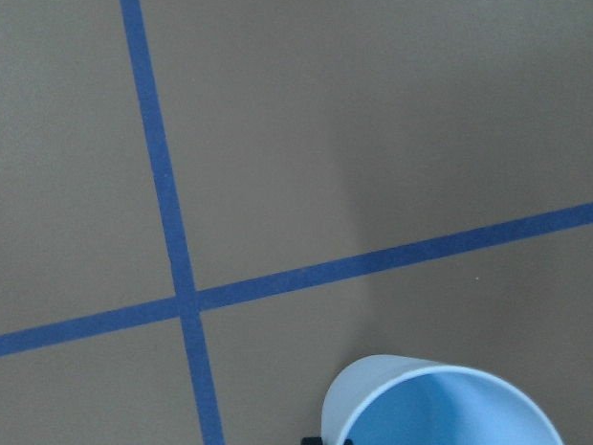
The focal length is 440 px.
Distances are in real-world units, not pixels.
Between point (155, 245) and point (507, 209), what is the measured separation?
0.178 metres

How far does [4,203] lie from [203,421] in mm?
149

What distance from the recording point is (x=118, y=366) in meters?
0.219

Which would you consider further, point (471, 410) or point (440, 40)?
point (440, 40)

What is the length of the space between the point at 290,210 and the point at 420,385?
4.23 inches

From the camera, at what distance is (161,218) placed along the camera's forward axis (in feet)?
0.737

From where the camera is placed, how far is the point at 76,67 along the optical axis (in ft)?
0.758

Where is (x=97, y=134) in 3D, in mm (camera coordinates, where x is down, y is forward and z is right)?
(-45, 228, -103)

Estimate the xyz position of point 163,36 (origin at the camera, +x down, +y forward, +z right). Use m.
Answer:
(-0.097, 0.232, -0.070)

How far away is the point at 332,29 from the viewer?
232mm

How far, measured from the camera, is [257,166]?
0.743 ft

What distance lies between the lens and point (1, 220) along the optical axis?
0.225 m

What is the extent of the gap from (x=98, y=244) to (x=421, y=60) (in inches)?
7.49

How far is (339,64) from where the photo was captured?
23.1 cm

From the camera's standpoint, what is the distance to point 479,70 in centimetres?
23.0

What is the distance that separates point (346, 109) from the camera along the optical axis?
229mm

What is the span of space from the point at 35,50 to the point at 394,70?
0.616 feet

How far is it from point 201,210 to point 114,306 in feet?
0.212

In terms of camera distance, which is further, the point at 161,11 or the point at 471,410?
the point at 161,11

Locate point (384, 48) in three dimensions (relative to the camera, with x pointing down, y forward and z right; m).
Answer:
(-0.090, 0.231, 0.046)
